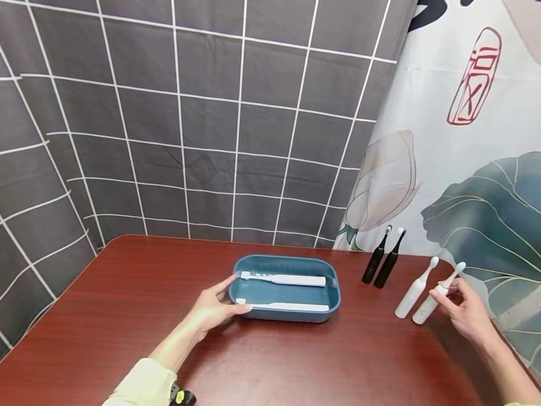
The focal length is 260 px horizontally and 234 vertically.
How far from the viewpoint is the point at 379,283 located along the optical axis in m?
0.67

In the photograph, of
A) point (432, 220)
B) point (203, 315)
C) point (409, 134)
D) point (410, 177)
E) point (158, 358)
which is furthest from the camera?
point (432, 220)

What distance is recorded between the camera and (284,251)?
0.80 meters

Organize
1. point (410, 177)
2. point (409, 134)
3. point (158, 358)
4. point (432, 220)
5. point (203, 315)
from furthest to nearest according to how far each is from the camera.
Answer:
point (432, 220) → point (410, 177) → point (409, 134) → point (203, 315) → point (158, 358)

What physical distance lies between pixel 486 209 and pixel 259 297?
2.098 ft

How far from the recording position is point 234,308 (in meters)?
0.51

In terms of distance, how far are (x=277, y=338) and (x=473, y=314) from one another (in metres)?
0.37

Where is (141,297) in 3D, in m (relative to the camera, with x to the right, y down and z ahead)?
(-0.279, 0.228, 0.587)

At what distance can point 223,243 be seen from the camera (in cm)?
78.0

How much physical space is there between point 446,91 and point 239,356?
2.400 ft

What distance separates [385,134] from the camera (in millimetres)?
587

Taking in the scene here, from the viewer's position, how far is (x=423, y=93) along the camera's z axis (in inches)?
21.37

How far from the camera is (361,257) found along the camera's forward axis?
0.79m

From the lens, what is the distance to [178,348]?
0.42m

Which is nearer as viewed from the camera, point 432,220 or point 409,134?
point 409,134

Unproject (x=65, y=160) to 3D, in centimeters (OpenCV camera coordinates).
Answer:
(-45.4, -10.5, 60.9)

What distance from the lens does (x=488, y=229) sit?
65.7 centimetres

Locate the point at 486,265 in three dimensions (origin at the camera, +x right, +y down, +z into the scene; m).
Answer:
(0.548, 0.177, 0.648)

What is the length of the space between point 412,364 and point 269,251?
0.45 m

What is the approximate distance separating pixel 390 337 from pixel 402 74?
611mm

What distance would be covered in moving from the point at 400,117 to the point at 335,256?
459mm

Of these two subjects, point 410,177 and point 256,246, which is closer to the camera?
point 410,177
